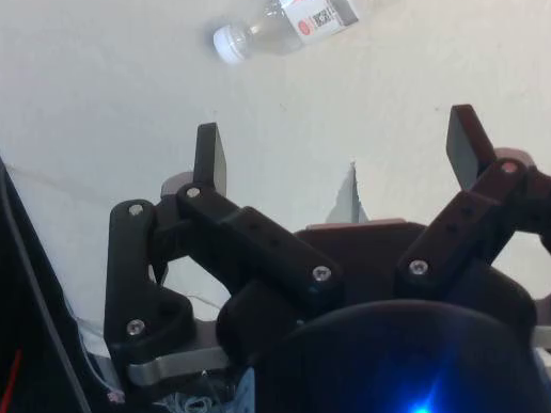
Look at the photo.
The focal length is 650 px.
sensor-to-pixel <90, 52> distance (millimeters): 607
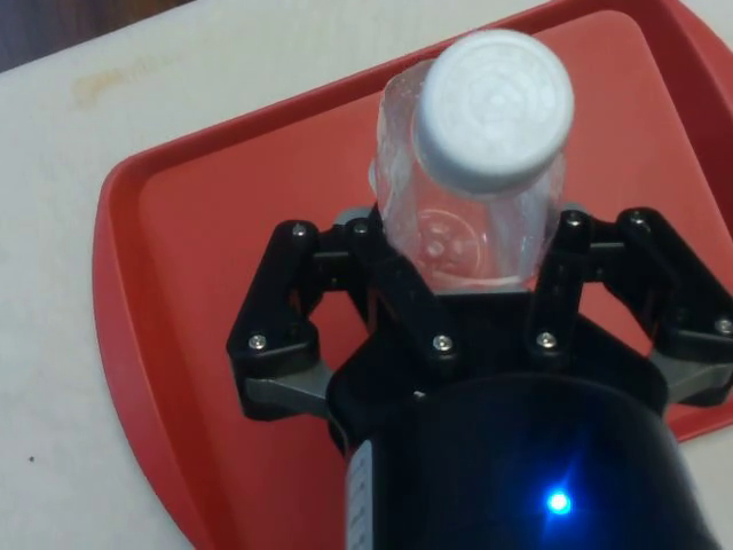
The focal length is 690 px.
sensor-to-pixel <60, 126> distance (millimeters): 438
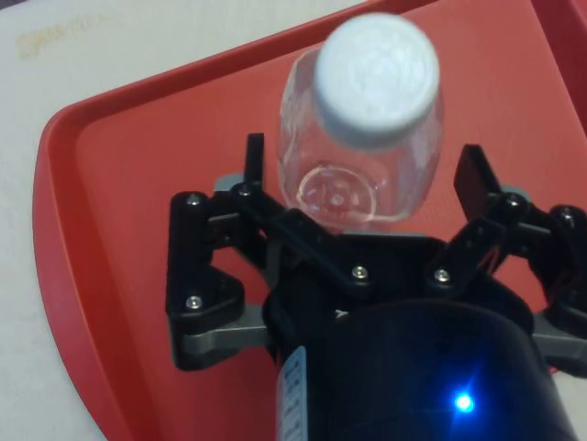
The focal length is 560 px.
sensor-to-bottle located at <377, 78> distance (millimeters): 141
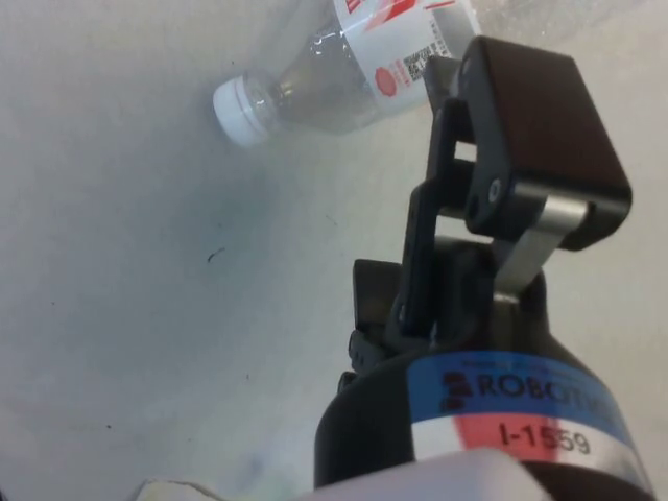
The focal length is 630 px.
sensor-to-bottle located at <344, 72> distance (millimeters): 269
